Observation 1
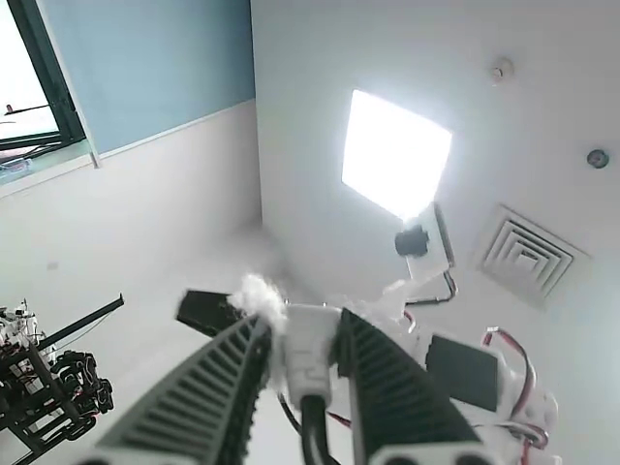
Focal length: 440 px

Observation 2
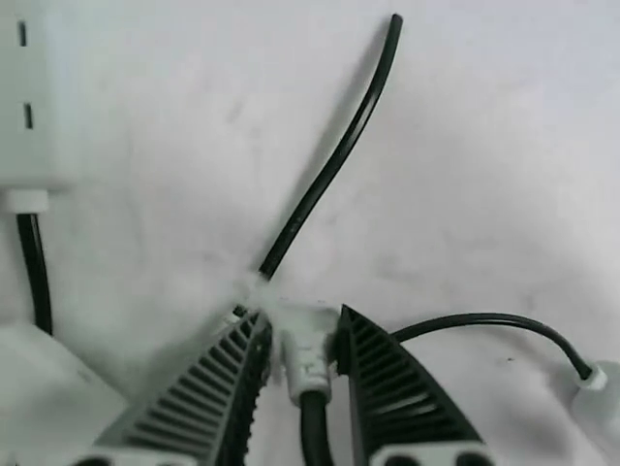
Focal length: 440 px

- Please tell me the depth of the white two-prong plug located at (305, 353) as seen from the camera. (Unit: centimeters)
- Its depth is about 11.1 centimetres.
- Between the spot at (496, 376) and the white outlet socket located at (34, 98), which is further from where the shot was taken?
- The more distant is the spot at (496, 376).
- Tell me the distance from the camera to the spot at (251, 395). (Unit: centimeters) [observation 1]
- The depth is 9.8 centimetres.
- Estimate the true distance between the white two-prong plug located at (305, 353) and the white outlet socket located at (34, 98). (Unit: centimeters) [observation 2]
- Around 10.8 centimetres, point to point.
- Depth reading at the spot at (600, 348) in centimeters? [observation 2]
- 18.6 centimetres.
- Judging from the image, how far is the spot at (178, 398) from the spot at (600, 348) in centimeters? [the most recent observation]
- roughly 18.0 centimetres
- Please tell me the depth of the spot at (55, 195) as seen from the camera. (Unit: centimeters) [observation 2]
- Estimated at 13.6 centimetres.
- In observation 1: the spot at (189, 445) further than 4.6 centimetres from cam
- yep
